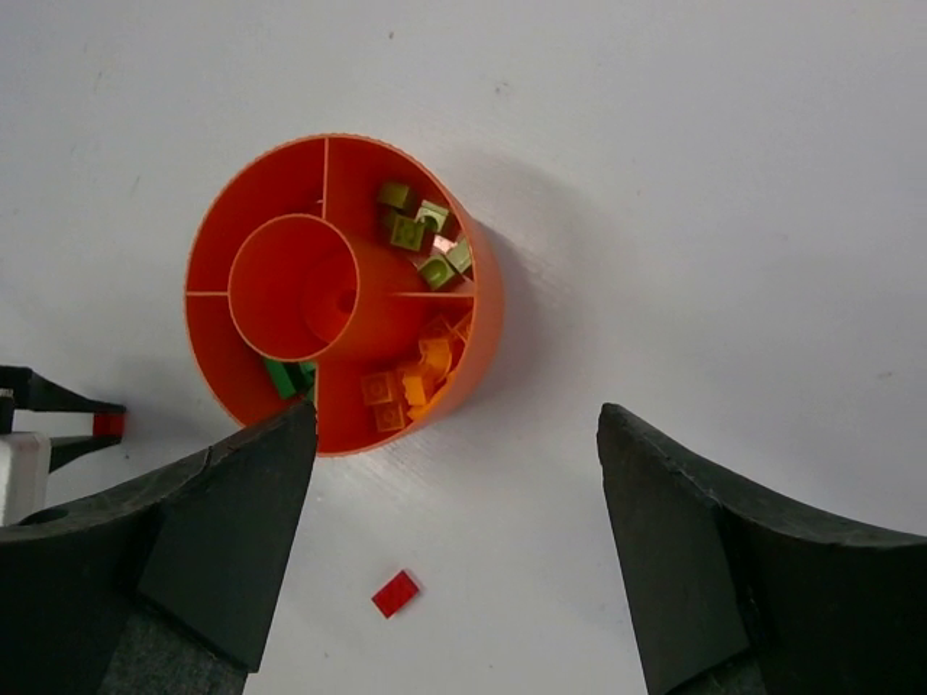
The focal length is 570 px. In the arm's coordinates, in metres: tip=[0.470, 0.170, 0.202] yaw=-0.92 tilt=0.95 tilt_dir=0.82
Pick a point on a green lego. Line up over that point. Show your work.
Green lego: at (397, 196)
Going straight down, the gripper lands at: (544, 394)
Gap right in the picture ≈ -0.072 m
Gap up in the picture ≈ 0.107 m
Picture right, in the arm's axes = (cos(yaw), sin(yaw)) = (cos(-0.92), sin(-0.92)) = (0.606, -0.796)
Picture up, in the arm's axes = (-sin(yaw), cos(yaw)) = (0.796, 0.606)
Move = gap right · picture right + gap up · picture up = -0.072 · (0.606, -0.796) + 0.107 · (0.796, 0.606) = (0.042, 0.122) m
Goal = tip + move = (0.470, 0.170) + (0.042, 0.122) = (0.512, 0.292) m
Distance to move = √(0.042² + 0.122²) = 0.129 m
Lined up before the move (within 0.02 m)? 0.129 ≥ 0.02, so no
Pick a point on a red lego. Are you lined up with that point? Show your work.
Red lego: at (400, 590)
Going straight down, the gripper lands at: (544, 394)
Gap right in the picture ≈ -0.086 m
Gap up in the picture ≈ -0.118 m
Picture right, in the arm's axes = (cos(yaw), sin(yaw)) = (cos(-0.92), sin(-0.92)) = (0.606, -0.796)
Picture up, in the arm's axes = (-sin(yaw), cos(yaw)) = (0.796, 0.606)
Move = gap right · picture right + gap up · picture up = -0.086 · (0.606, -0.796) + (-0.118) · (0.796, 0.606) = (-0.146, -0.003) m
Goal = tip + move = (0.470, 0.170) + (-0.146, -0.003) = (0.324, 0.167) m
Distance to move = √((-0.146)² + (-0.003)²) = 0.146 m
Lined up (within 0.02 m)? 0.146 ≥ 0.02, so no
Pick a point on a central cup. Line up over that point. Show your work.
Central cup: at (313, 290)
Going straight down, the gripper lands at: (544, 394)
Gap right in the picture ≈ -0.107 m
Gap up in the picture ≈ 0.054 m
Picture right, in the arm's axes = (cos(yaw), sin(yaw)) = (cos(-0.92), sin(-0.92)) = (0.606, -0.796)
Picture up, in the arm's axes = (-sin(yaw), cos(yaw)) = (0.796, 0.606)
Move = gap right · picture right + gap up · picture up = -0.107 · (0.606, -0.796) + 0.054 · (0.796, 0.606) = (-0.022, 0.118) m
Goal = tip + move = (0.470, 0.170) + (-0.022, 0.118) = (0.448, 0.288) m
Distance to move = √((-0.022)² + 0.118²) = 0.120 m
Lined up before the move (within 0.02 m)? 0.120 ≥ 0.02, so no
